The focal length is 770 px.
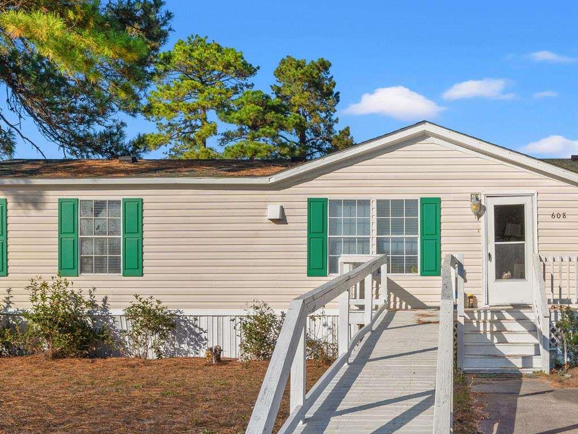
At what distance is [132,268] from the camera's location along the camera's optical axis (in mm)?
13902

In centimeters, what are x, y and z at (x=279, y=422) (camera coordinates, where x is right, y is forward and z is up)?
(-9, 722, -193)

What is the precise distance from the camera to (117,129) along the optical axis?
67.3 feet

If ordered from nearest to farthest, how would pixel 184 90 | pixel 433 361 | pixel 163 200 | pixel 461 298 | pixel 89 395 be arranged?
1. pixel 433 361
2. pixel 89 395
3. pixel 461 298
4. pixel 163 200
5. pixel 184 90

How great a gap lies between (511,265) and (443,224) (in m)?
1.37

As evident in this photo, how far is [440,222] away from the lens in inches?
513

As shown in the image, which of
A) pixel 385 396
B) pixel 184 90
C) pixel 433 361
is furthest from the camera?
pixel 184 90

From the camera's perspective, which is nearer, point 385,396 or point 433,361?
point 385,396

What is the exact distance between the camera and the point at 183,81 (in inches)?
1185

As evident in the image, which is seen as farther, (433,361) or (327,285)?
(433,361)

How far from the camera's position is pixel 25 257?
14.3m

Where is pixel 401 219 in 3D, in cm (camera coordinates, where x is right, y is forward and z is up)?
(195, 1325, -4)

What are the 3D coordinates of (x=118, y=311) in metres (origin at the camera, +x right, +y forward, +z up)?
(-2.85, 13.89, -1.65)

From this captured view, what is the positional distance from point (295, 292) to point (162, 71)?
42.2 ft

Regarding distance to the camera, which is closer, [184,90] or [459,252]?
[459,252]

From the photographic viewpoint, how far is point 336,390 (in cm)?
700

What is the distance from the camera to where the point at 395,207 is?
13290 mm

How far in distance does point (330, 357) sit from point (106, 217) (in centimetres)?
478

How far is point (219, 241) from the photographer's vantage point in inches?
543

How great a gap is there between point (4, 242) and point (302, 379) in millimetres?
9581

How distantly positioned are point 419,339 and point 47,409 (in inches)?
167

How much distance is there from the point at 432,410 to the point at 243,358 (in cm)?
736

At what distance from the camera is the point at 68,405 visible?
8791 millimetres
